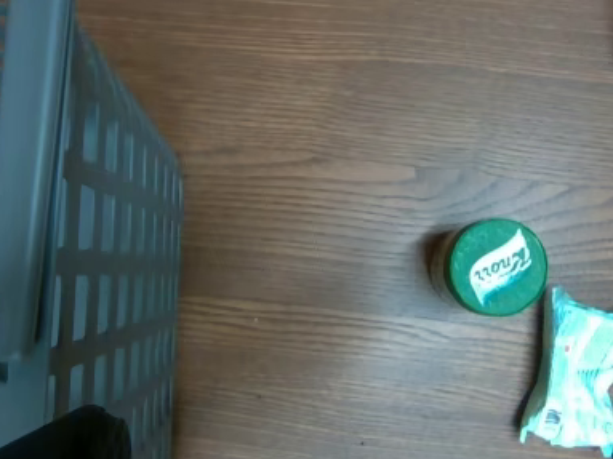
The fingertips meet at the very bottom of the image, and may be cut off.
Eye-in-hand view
1. How far forward must the end effector still travel before its fingertips draw level with the green-lidded jar seen at x=488, y=263 in millimeters?
228
2. Would moving the gripper 180 mm in its pointing direction leave it still before the grey basket seen at x=16, y=181?
No.
3. For the hand to aim right at the grey basket seen at x=16, y=181, up or down according to its camera?
up
4. Which way must you shift to be aligned with the green-lidded jar seen at x=488, y=263: left or right?
right
5. In which direction and by how much should the end effector translate sideways to align with the grey basket seen at x=16, y=181 in millimeters? Use signs: + is right.
-99
